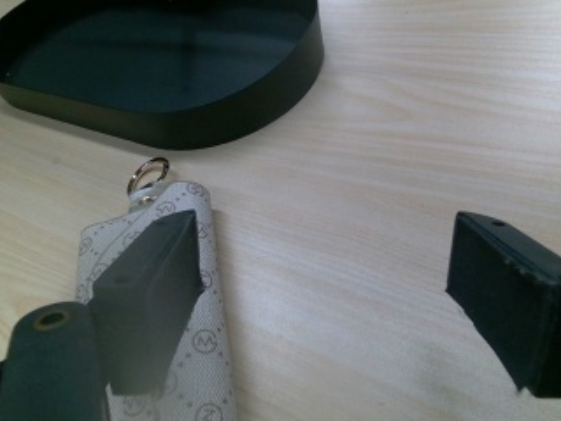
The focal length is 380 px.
Question: What's the depth of the tray seen at <174, 123> in this frame?
[A] 8.8 centimeters
[B] 5.7 centimeters
[C] 13.5 centimeters
[D] 20.9 centimeters
Answer: D

Question: What depth would a depth sensor at the camera report for pixel <298, 206>?
[A] 4.1 centimeters
[B] 8.7 centimeters
[C] 39.4 centimeters
[D] 18.5 centimeters
Answer: D

Question: Tell me the distance between the camera and pixel <360, 144>.
[A] 10.5 centimeters
[B] 5.5 centimeters
[C] 37.4 centimeters
[D] 19.8 centimeters
Answer: D

Question: Estimate the camera's range to pixel <372, 306>.
[A] 14.9 centimeters
[B] 27.7 centimeters
Answer: A

